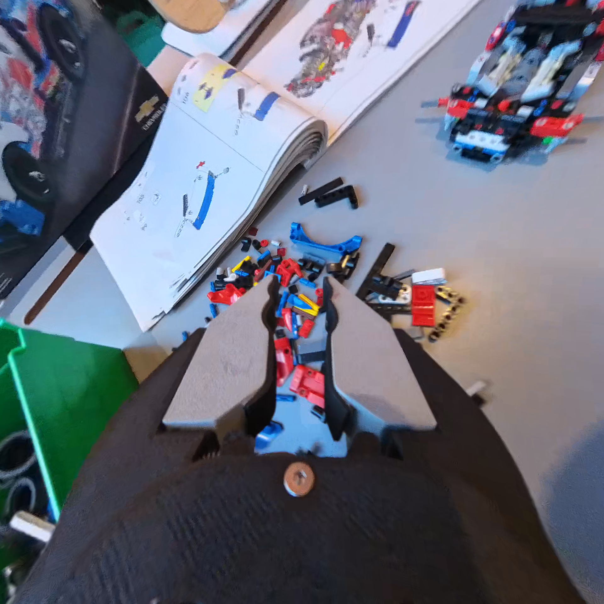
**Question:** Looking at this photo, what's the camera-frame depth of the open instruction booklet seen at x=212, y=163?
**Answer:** It's roughly 0.275 meters from the lens.

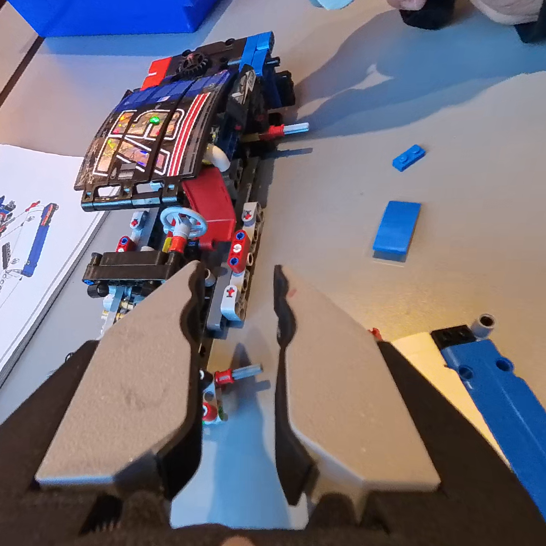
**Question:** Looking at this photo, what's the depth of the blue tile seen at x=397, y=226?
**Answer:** It's roughly 0.198 meters from the lens.

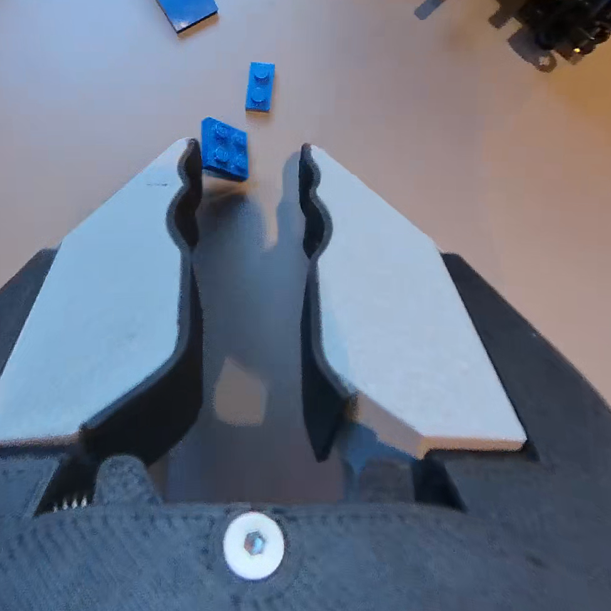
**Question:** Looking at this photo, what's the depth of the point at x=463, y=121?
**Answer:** It's roughly 0.160 meters from the lens.

